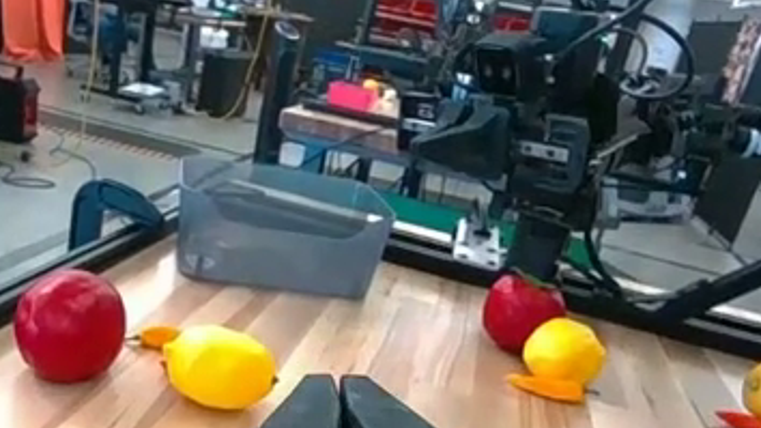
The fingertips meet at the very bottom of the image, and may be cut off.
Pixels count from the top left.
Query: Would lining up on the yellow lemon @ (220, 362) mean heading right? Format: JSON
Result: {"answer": false}
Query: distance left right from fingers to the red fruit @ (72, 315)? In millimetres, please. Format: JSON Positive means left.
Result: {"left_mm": 134}
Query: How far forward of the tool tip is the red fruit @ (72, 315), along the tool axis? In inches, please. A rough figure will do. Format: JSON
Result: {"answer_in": 11}
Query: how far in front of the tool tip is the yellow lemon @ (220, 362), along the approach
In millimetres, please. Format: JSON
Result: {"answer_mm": 276}
